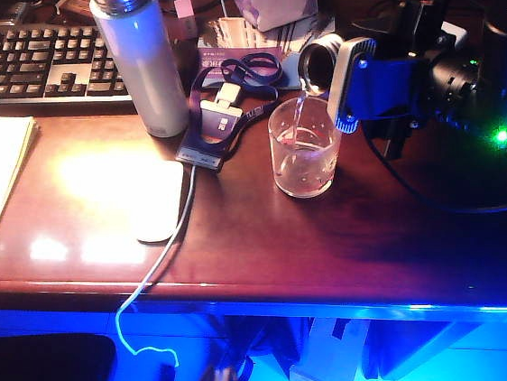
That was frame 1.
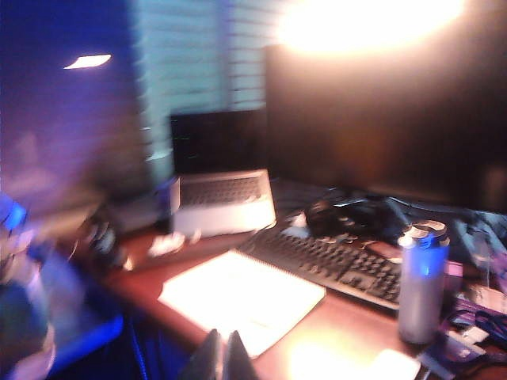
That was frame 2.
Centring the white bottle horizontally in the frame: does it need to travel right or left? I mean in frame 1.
right
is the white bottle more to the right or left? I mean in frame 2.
right
